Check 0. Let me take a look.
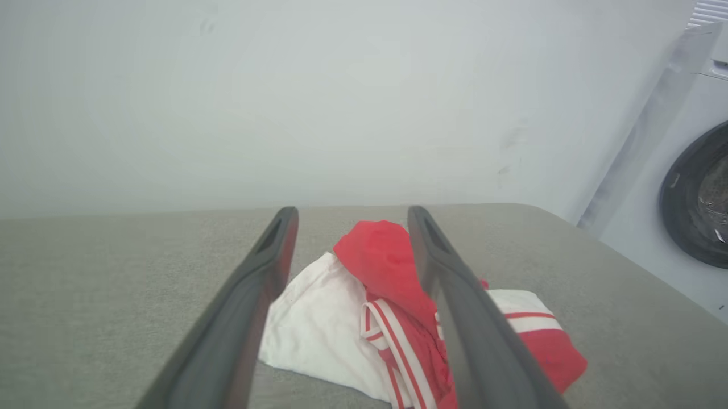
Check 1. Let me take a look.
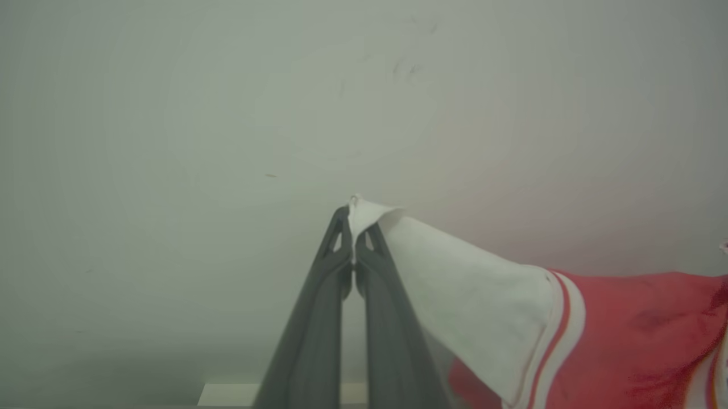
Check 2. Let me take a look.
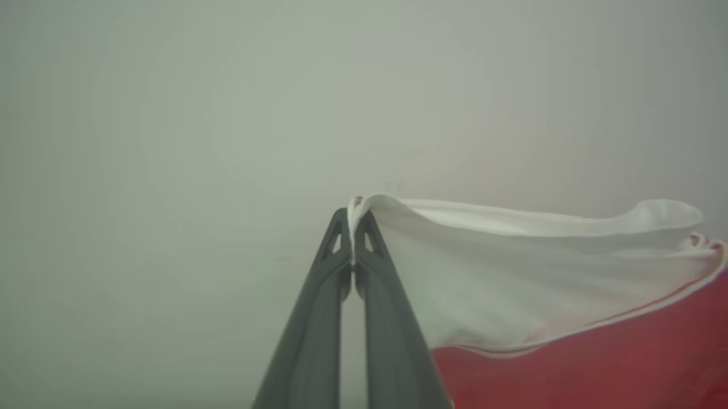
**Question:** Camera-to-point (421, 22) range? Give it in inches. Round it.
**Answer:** 11 inches.

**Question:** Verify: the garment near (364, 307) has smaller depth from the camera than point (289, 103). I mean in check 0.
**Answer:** Yep.

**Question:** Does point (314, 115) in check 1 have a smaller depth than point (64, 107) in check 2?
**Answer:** Yep.

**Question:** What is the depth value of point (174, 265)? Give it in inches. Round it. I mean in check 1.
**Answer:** 12 inches.

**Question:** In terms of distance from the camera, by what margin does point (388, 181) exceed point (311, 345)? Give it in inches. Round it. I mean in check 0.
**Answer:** 18 inches.

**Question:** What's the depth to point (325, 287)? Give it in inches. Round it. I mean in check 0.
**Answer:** 12 inches.

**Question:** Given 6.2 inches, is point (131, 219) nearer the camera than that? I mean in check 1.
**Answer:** Nope.

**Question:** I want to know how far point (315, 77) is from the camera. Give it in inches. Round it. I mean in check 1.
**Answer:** 9 inches.

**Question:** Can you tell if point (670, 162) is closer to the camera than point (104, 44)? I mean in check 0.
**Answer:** Nope.

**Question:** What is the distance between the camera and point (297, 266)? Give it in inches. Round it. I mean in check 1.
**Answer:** 12 inches.

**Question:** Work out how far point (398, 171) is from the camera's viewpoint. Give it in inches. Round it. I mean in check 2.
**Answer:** 11 inches.

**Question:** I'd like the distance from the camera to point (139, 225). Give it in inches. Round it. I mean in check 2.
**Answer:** 14 inches.

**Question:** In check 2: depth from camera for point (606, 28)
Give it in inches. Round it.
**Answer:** 12 inches.

